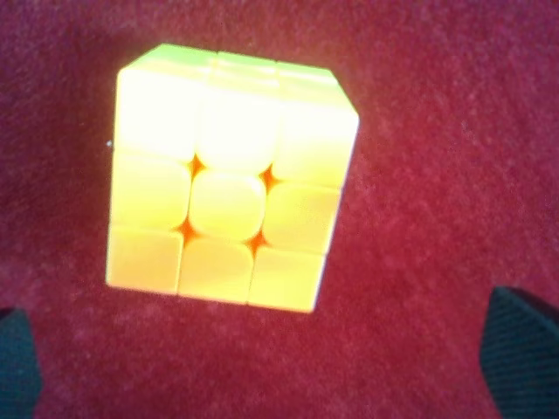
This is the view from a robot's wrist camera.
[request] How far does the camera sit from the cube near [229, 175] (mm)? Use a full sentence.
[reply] The cube near [229, 175] appears at a camera distance of 134 mm.
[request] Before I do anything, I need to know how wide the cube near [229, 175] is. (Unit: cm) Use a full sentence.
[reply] A gripper closing on the cube near [229, 175] needs an opening of about 5.7 cm.
